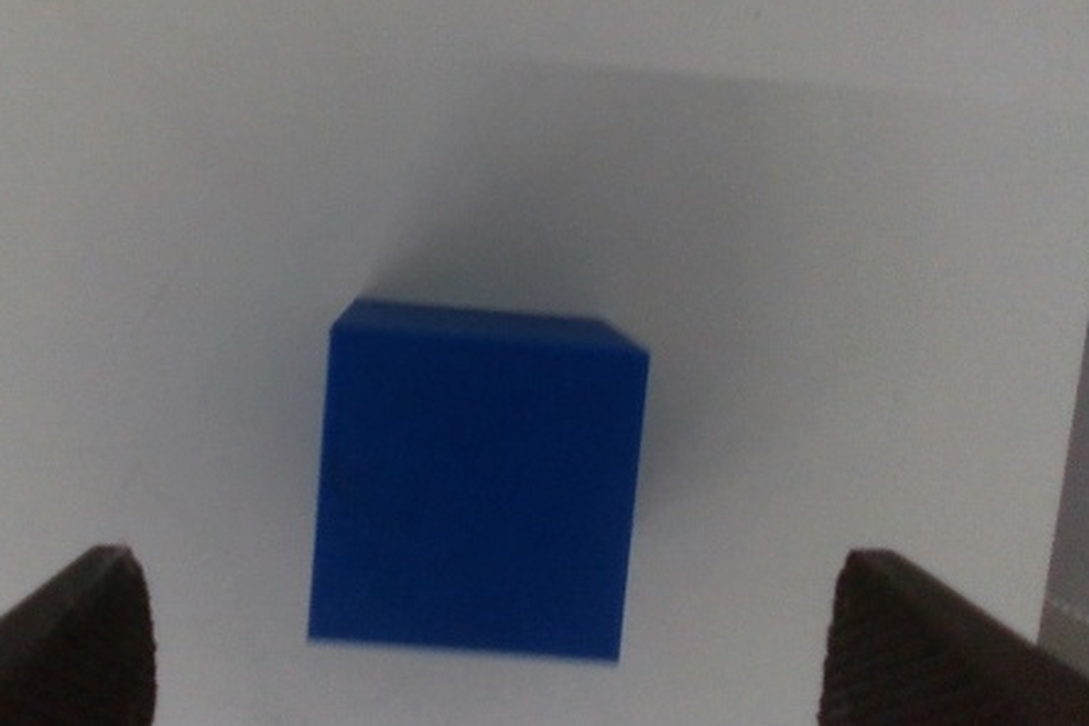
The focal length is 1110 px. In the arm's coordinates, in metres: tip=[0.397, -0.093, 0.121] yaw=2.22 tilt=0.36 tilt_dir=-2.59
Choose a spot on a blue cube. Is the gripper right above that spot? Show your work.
Blue cube: at (481, 479)
Spot straight below the gripper: (460, 551)
Gap right in the image: about 0.003 m
Gap up in the image: about 0.011 m
Image right, in the arm's axes = (cos(yaw), sin(yaw)) = (cos(2.22), sin(2.22)) = (-0.605, 0.797)
Image up, in the arm's axes = (-sin(yaw), cos(yaw)) = (-0.797, -0.605)
Move = gap right * image right + gap up * image up = 0.003 * (-0.605, 0.797) + 0.011 * (-0.797, -0.605) = (-0.011, -0.004) m
New position = tip + move = (0.397, -0.093) + (-0.011, -0.004) = (0.386, -0.097) m
Distance to move = sqrt((-0.011)^2 + (-0.004)^2) = 0.012 m
Lined up (within 0.02 m)? 0.012 < 0.02, so yes
